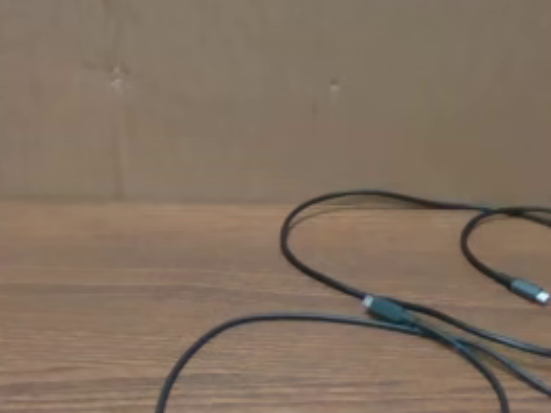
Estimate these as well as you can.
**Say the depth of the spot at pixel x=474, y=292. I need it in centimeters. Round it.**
Roughly 49 centimeters.

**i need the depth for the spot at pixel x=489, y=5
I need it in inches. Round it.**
I'd estimate 22 inches.

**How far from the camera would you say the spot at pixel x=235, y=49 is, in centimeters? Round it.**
59 centimeters.

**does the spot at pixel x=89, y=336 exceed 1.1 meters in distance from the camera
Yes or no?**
no

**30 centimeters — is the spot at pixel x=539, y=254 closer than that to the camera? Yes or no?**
no

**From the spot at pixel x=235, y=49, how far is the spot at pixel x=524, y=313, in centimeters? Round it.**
Best guess: 32 centimeters.

